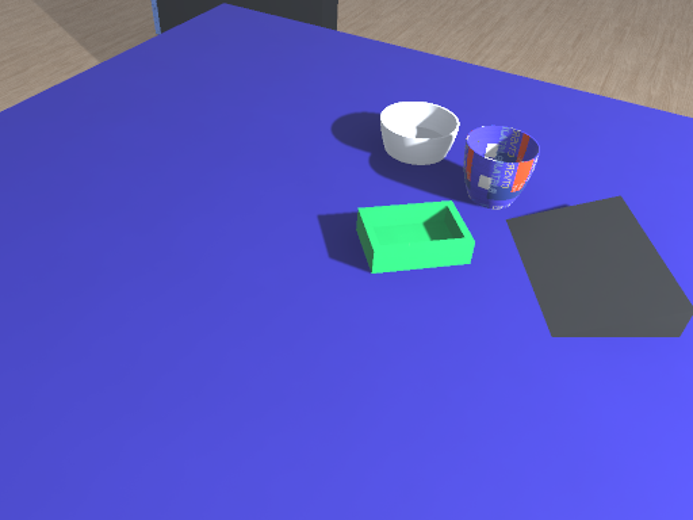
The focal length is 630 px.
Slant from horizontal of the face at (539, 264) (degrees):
16
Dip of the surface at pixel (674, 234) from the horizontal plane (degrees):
0
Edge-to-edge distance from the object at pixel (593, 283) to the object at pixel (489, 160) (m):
0.014
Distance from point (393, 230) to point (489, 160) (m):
0.093
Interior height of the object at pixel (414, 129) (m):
0.024
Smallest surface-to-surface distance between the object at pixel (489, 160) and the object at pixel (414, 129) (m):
0.030
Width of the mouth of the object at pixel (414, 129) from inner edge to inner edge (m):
0.069
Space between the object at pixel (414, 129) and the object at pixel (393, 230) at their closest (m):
0.080
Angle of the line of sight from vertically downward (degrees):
49
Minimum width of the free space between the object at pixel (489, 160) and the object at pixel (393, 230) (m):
0.031
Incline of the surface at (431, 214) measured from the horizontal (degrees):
88
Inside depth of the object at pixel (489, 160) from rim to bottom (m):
0.048
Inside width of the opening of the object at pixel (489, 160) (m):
0.057
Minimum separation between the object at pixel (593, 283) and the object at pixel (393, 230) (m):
0.041
